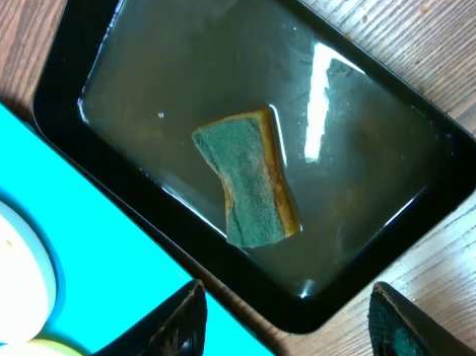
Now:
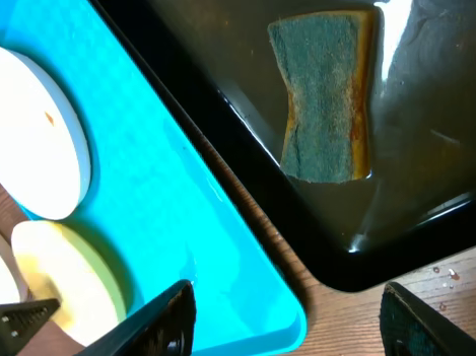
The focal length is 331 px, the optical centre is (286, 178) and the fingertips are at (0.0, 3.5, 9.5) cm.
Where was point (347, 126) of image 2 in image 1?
[271, 196]
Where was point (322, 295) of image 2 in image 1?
[294, 344]
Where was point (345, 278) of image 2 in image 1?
[305, 321]
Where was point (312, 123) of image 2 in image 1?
[242, 200]
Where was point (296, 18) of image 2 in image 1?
[211, 126]
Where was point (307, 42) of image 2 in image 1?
[223, 142]
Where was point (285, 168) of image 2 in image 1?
[231, 240]
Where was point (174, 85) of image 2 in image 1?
[123, 192]
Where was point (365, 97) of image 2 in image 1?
[280, 171]
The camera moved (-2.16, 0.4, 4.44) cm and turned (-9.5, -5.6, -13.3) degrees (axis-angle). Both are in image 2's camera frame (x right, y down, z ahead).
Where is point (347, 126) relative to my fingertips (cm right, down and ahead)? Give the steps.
In image 1: (271, 196)
Lens distortion: small
With the camera's turn undone = (271, 196) rotated by (9.5, 5.6, 13.3) degrees = (306, 141)
Disparity in x = 306 - 347 = -41 px
Pixels from centre = 306 - 286 = 20 px
Depth = (focal length * move right - pixels from centre * move ahead) / disparity = (331 * (-2.16) - 20 * 4.44) / (-41) = (-714.96 - 88.8) / (-41) = -803.76 / (-41) = 19.6 cm
Right of the camera = (x - centre x) * depth / focal length = (347 - 286) * 19.6 / 331 = 3.6 cm
Down from the camera = (y - centre y) * depth / focal length = (126 - 178) * 19.6 / 331 = -3.1 cm
Offset = (right, down, depth) - fingertips = (3.6, -3.1, 19.6) - (0.0, 3.5, 9.5) = (3.6, -6.6, 10.1) cm
Between the fingers? no
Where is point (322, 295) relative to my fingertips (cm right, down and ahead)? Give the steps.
In image 1: (294, 344)
Lens distortion: small
With the camera's turn undone = (294, 344) rotated by (9.5, 5.6, 13.3) degrees = (295, 282)
Disparity in x = 295 - 322 = -27 px
Pixels from centre = 295 - 286 = 9 px
Depth = (focal length * move right - pixels from centre * move ahead) / disparity = (331 * (-2.16) - 9 * 4.44) / (-27) = (-714.96 - 39.96) / (-27) = -754.92 / (-27) = 28.0 cm
Right of the camera = (x - centre x) * depth / focal length = (322 - 286) * 28.0 / 331 = 3.0 cm
Down from the camera = (y - centre y) * depth / focal length = (295 - 178) * 28.0 / 331 = 9.9 cm
Offset = (right, down, depth) - fingertips = (3.0, 9.9, 28.0) - (0.0, 3.5, 9.5) = (3.0, 6.4, 18.5) cm
Between the fingers? no
